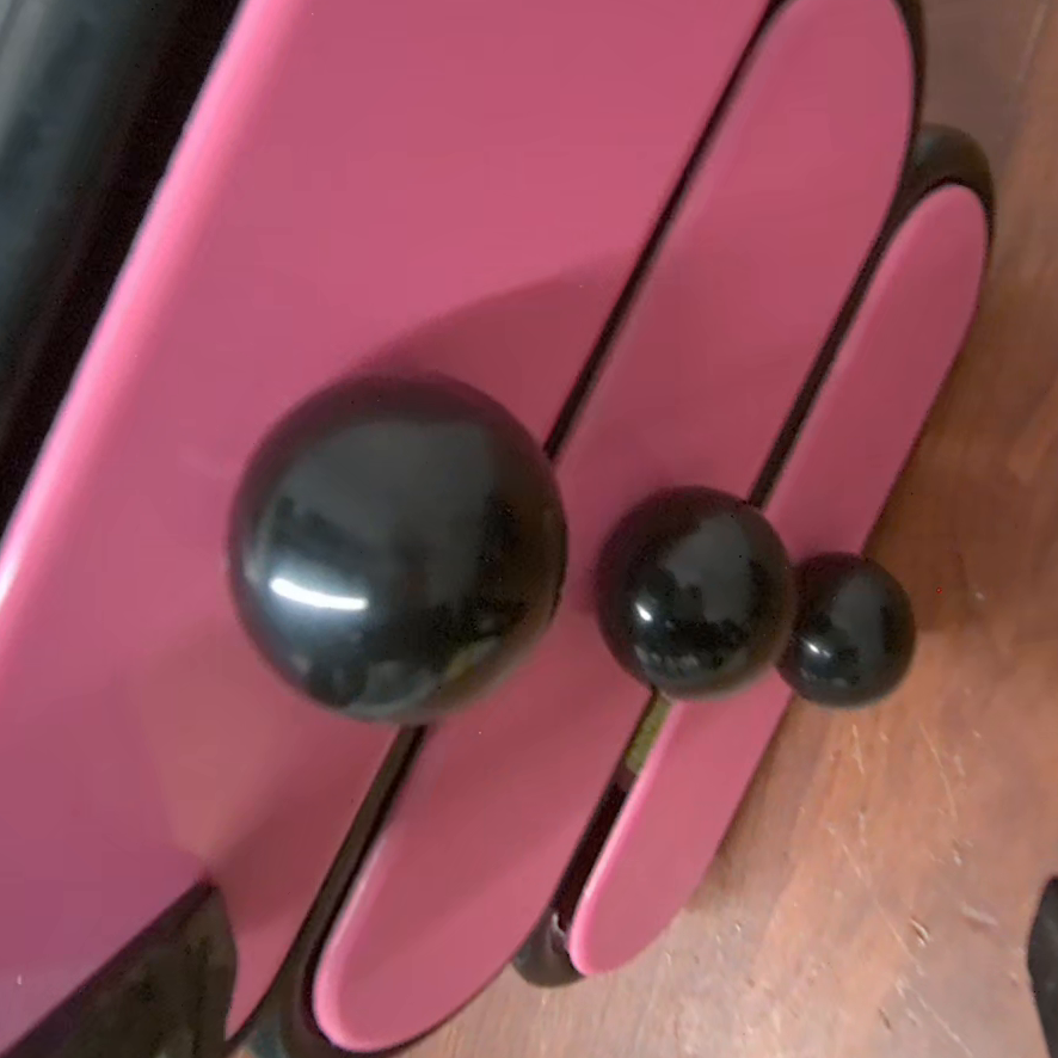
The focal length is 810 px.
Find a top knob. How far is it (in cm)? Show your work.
Position in the image: (397, 549)
Opposite edges: (283, 426), (511, 666)
Size in the image = √((511 - 283)² + (666 - 426)²) = 331 px
Actual size ≈ 2.9 cm
Depth = focal length × actual size / size in the image = 810 × 2.9 / 331 = 7.1 cm
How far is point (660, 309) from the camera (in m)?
0.11
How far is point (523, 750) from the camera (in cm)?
12.6
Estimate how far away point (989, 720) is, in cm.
17.7
